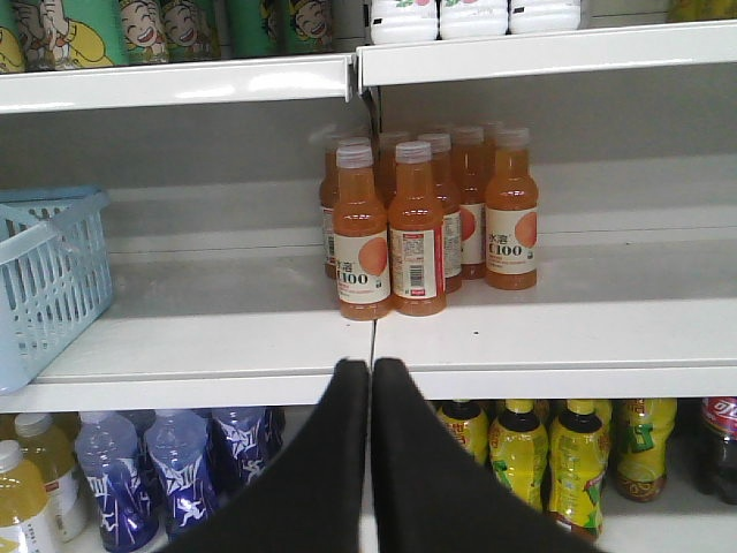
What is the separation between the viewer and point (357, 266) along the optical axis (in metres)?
0.640

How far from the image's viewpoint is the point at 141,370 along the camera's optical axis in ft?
1.943

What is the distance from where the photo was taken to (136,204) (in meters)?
0.882

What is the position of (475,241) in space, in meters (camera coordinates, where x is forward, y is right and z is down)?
(0.738, 0.142, -0.023)

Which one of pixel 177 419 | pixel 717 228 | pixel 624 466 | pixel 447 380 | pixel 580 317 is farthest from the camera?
pixel 717 228

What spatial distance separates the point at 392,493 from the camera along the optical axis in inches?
2.92

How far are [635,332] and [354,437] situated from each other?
0.583m

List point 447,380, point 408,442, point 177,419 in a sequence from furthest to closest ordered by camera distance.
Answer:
1. point 177,419
2. point 447,380
3. point 408,442

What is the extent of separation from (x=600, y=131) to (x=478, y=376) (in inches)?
17.50

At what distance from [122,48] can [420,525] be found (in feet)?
1.851

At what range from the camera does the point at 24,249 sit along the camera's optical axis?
54.3 centimetres

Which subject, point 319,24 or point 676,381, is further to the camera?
point 319,24

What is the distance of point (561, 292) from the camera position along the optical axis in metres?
0.699

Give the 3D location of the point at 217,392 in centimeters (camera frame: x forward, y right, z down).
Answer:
(57.5, -15.0, 13.5)

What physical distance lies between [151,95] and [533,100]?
1.743 feet

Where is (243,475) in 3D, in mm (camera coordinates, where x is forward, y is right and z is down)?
(787, -168, 298)

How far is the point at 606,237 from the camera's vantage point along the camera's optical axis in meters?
0.844

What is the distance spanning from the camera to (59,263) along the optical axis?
625 mm

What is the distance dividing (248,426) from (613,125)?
2.147 feet

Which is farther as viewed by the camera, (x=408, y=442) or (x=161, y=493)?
(x=161, y=493)

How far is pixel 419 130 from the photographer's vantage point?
75.9 centimetres

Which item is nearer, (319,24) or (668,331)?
(668,331)

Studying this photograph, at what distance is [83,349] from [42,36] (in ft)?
1.081
